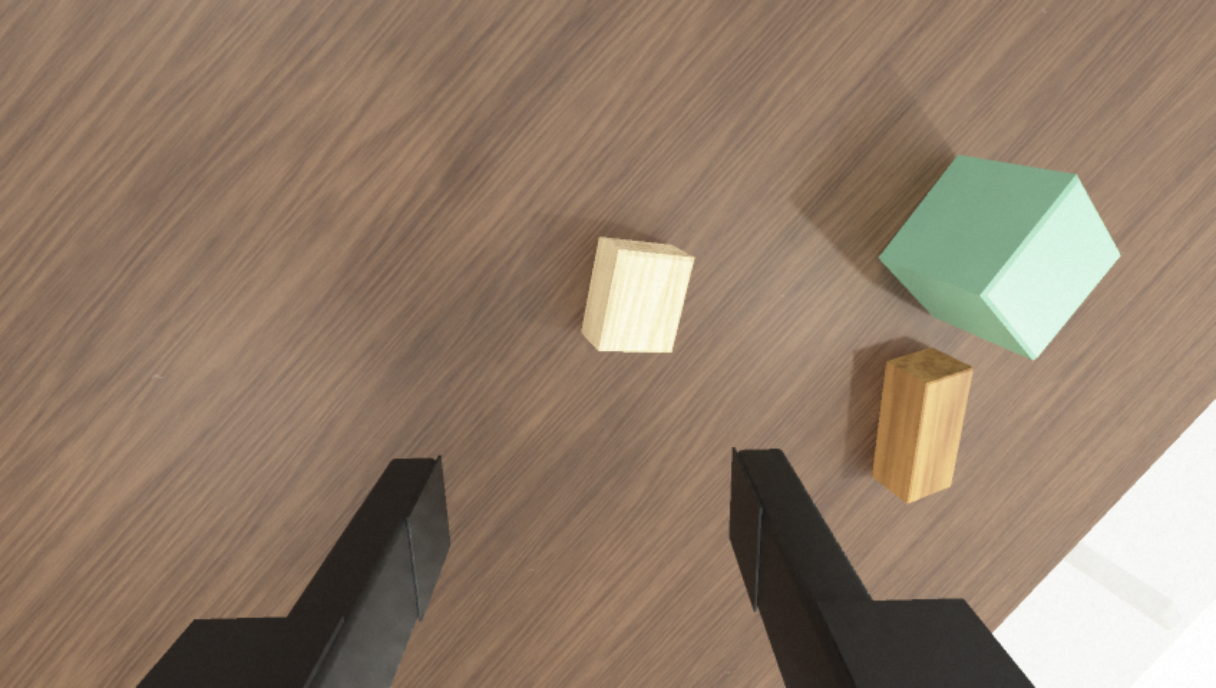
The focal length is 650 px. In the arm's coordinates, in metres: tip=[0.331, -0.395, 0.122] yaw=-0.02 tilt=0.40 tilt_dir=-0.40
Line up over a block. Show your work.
Block: at (635, 295)
Going straight down, the gripper lands at: (482, 324)
Offset right in the image ≈ 0.049 m
Offset up in the image ≈ 0.009 m
Image right, in the arm's axes = (cos(yaw), sin(yaw)) = (cos(-0.02), sin(-0.02)) = (1.000, -0.020)
Image up, in the arm's axes = (-sin(yaw), cos(yaw)) = (0.020, 1.000)
Move = offset right × image right + offset up × image up = 0.049 × (1.000, -0.020) + 0.009 × (0.020, 1.000) = (0.049, 0.008) m
Goal = tip + move = (0.331, -0.395) + (0.049, 0.008) = (0.380, -0.387) m
Length of the move = √(0.049² + 0.008²) = 0.050 m
Lined up to begin with (within 0.02 m)? 0.050 ≥ 0.02, so no
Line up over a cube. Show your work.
Cube: at (1003, 251)
Going straight down, the gripper lands at: (482, 324)
Offset right in the image ≈ 0.187 m
Offset up in the image ≈ 0.014 m
Image right, in the arm's axes = (cos(yaw), sin(yaw)) = (cos(-0.02), sin(-0.02)) = (1.000, -0.020)
Image up, in the arm's axes = (-sin(yaw), cos(yaw)) = (0.020, 1.000)
Move = offset right × image right + offset up × image up = 0.187 × (1.000, -0.020) + 0.014 × (0.020, 1.000) = (0.187, 0.010) m
Goal = tip + move = (0.331, -0.395) + (0.187, 0.010) = (0.518, -0.385) m
Length of the move = √(0.187² + 0.010²) = 0.187 m
Lined up to begin with (within 0.02 m)? 0.187 ≥ 0.02, so no
